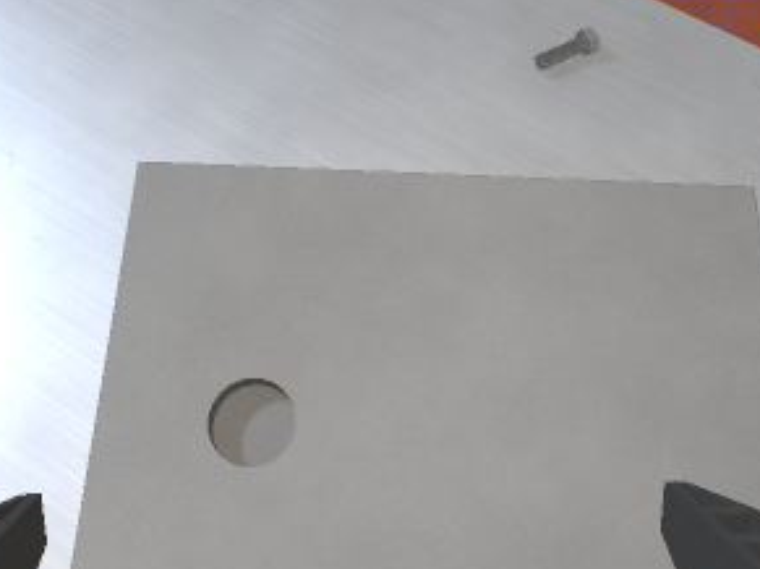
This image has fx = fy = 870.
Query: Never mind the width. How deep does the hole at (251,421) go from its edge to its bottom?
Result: 0.7 centimetres
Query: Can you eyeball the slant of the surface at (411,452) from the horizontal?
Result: 0°
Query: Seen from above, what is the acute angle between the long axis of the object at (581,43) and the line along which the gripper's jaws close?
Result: 25°
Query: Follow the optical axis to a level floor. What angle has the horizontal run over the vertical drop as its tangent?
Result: 19°
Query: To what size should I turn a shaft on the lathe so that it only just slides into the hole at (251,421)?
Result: 1.7 centimetres
